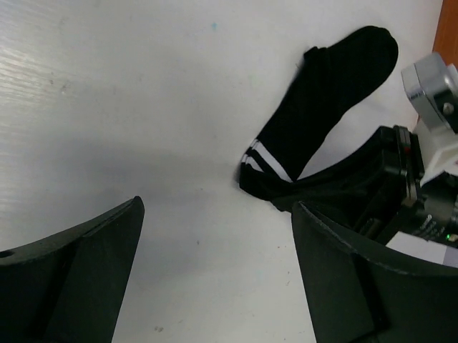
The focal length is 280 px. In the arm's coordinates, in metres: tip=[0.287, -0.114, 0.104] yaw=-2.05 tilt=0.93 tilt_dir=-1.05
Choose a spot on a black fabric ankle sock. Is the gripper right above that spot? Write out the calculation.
Black fabric ankle sock: at (339, 74)
Where the gripper would land: (152, 181)
Error right in the picture ≈ 0.217 m
Error up in the picture ≈ 0.108 m
Picture right, in the arm's axes = (cos(yaw), sin(yaw)) = (cos(-2.05), sin(-2.05)) = (-0.461, -0.887)
Picture up, in the arm's axes = (-sin(yaw), cos(yaw)) = (0.887, -0.461)
Move = error right * picture right + error up * picture up = 0.217 * (-0.461, -0.887) + 0.108 * (0.887, -0.461) = (-0.004, -0.242) m
Goal = tip + move = (0.287, -0.114) + (-0.004, -0.242) = (0.283, -0.356) m
Length of the move = sqrt((-0.004)^2 + (-0.242)^2) = 0.242 m
Lined up (within 0.02 m)? 0.242 >= 0.02, so no
